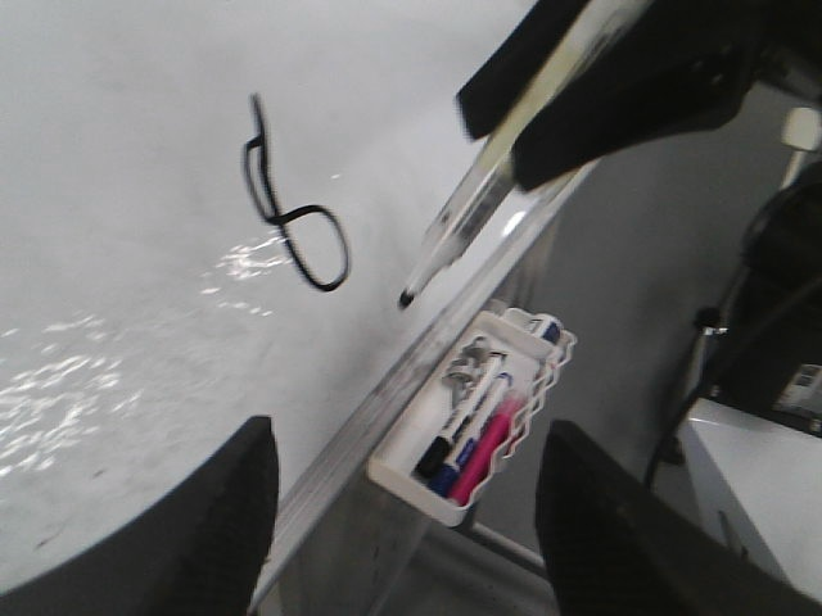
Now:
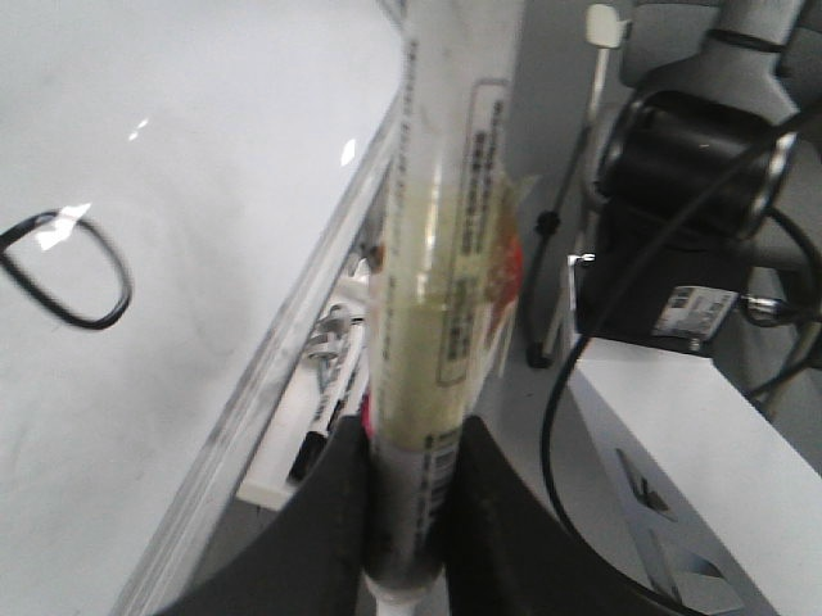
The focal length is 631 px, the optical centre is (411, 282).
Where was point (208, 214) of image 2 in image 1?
[404, 230]
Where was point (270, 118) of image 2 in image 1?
[459, 167]
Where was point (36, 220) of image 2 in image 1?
[301, 211]
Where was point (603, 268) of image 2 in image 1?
[733, 338]
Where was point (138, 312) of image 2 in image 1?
[349, 288]
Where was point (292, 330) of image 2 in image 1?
[446, 328]
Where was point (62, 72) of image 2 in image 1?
[331, 116]
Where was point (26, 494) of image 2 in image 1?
[265, 385]
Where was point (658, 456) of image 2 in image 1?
[759, 528]
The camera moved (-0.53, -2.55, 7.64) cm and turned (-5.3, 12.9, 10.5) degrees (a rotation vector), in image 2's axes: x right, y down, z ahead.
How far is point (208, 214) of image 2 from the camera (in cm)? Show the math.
In image 1: (404, 230)
Lens distortion: small
Corrected for the turn = (404, 230) rotated by (5.3, -12.9, -10.5) degrees = (243, 184)
Shift in x = 243 - 208 = 35 px
Pixels from centre = 243 - 411 = -168 px
Depth = (focal length × move right - pixels from centre × move ahead) / shift = (631 × (-0.53) - (-168) × 7.64) / 35 = (-334.43 - (-1283.52)) / 35 = 949.09 / 35 = 27.1 cm
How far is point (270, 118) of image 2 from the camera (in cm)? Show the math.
In image 1: (459, 167)
Lens distortion: small
Corrected for the turn = (459, 167) rotated by (5.3, -12.9, -10.5) degrees = (288, 110)
Shift in x = 288 - 270 = 18 px
Pixels from centre = 288 - 411 = -123 px
Depth = (focal length × move right - pixels from centre × move ahead) / shift = (631 × (-0.53) - (-123) × 7.64) / 18 = (-334.43 - (-939.72)) / 18 = 605.29 / 18 = 33.6 cm
